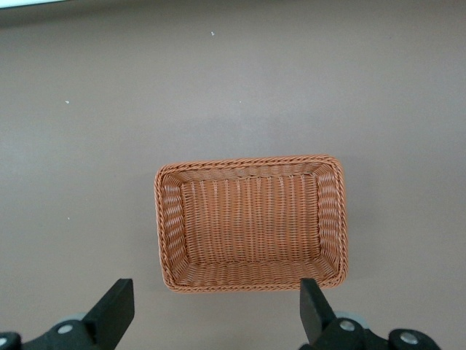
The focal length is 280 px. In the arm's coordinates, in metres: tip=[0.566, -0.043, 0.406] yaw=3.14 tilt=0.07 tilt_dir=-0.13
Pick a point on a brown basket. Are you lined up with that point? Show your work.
Brown basket: pixel (248, 224)
Spot straight below the gripper: (244, 192)
Gap right in the image ~ 0.008 m
Gap up in the image ~ -0.065 m
Image right, in the arm's axes = (cos(yaw), sin(yaw)) = (cos(3.14), sin(3.14)) = (-1.000, 0.002)
Image up, in the arm's axes = (-sin(yaw), cos(yaw)) = (-0.002, -1.000)
Move = gap right * image right + gap up * image up = 0.008 * (-1.000, 0.002) + (-0.065) * (-0.002, -1.000) = (-0.008, 0.065) m
New position = tip + move = (0.566, -0.043) + (-0.008, 0.065) = (0.558, 0.022) m
Distance to move = sqrt((-0.008)**2 + 0.065**2) = 0.065 m
Lined up (within 0.02 m)? 0.065 >= 0.02, so no
